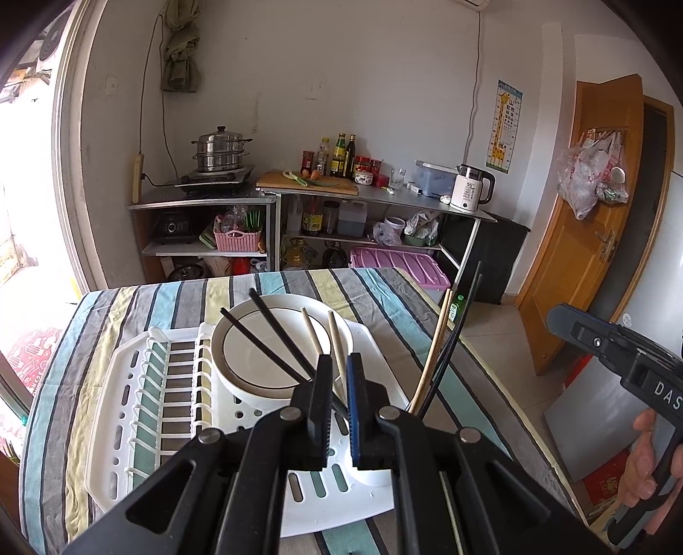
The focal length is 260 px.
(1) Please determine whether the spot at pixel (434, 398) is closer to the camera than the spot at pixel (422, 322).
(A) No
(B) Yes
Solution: (B) Yes
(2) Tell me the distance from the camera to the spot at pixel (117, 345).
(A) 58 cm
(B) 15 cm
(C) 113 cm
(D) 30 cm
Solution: (D) 30 cm
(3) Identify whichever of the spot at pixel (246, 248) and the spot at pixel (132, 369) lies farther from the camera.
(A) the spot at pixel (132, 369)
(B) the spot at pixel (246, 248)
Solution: (B) the spot at pixel (246, 248)
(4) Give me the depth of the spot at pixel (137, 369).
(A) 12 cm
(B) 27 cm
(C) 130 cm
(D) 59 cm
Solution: (B) 27 cm
